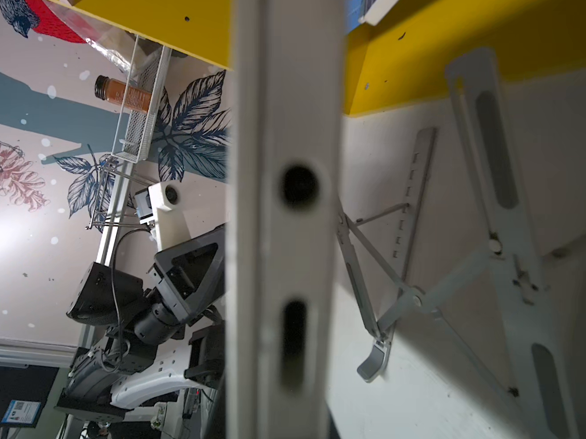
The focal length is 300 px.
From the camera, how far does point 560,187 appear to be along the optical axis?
20.9cm

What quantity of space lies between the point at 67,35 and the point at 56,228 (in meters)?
0.390

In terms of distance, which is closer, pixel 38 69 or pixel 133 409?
pixel 133 409

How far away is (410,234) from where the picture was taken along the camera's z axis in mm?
317

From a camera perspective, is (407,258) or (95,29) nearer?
(407,258)

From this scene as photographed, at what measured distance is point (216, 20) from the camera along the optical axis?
1.267 ft

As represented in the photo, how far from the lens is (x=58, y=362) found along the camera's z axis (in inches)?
26.85

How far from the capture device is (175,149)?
692 mm

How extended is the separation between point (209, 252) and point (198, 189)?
1.564ft

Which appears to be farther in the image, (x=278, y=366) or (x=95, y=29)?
(x=95, y=29)

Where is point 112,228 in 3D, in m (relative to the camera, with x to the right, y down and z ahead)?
(-0.412, 0.017, 0.648)

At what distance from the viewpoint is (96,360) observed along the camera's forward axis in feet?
1.321

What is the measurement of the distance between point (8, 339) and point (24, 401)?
194 mm

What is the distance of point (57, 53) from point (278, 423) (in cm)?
79.5

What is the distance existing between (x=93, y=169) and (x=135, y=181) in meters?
0.094

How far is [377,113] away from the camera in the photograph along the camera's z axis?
42.4 cm

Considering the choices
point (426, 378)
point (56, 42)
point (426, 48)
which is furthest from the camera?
point (56, 42)

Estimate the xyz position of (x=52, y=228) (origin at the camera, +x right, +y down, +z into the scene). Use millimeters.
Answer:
(-552, 18, 643)

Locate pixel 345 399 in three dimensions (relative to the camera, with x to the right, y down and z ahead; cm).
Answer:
(5.8, 19.1, 35.7)

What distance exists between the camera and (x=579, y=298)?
0.615ft

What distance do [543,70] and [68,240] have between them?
2.745 feet

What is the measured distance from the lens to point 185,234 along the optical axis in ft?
1.119

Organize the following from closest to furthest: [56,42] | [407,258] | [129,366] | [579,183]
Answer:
[579,183] < [407,258] < [129,366] < [56,42]
